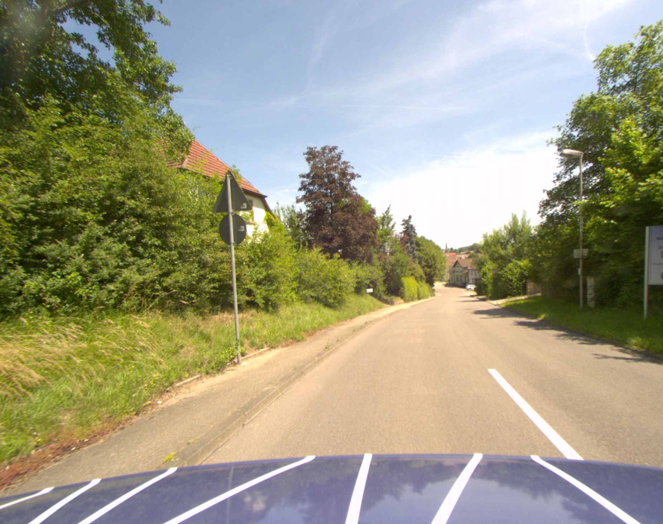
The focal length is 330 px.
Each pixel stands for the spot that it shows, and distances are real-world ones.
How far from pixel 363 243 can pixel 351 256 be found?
2.49 m

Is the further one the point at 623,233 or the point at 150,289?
the point at 623,233

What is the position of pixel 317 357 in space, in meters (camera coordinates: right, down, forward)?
(-0.28, 2.19, 7.32)

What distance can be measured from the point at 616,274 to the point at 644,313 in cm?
186

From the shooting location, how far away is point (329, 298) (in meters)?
15.1

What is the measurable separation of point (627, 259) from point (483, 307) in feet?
42.4

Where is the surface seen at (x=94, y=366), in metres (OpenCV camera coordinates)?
(-2.92, 1.32, 4.36)

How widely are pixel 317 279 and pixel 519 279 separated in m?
21.3

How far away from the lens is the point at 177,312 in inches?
298

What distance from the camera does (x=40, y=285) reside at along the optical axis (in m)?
5.45

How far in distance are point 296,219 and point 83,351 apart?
1894cm

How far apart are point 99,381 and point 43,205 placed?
2.84m

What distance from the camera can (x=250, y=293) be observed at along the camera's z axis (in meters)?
9.70

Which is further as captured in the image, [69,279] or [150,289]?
[150,289]

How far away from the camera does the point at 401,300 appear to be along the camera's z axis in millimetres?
31562

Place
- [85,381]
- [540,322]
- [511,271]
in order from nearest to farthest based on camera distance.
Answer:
[85,381]
[540,322]
[511,271]

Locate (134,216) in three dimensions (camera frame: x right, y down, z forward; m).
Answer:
(-3.68, -0.82, 6.81)

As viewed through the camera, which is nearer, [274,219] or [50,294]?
[50,294]

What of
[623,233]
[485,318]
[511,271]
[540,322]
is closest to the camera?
[623,233]

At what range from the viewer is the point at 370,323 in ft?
44.0

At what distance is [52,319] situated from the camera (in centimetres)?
543

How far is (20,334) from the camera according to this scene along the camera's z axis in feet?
16.4

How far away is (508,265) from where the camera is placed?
94.1ft
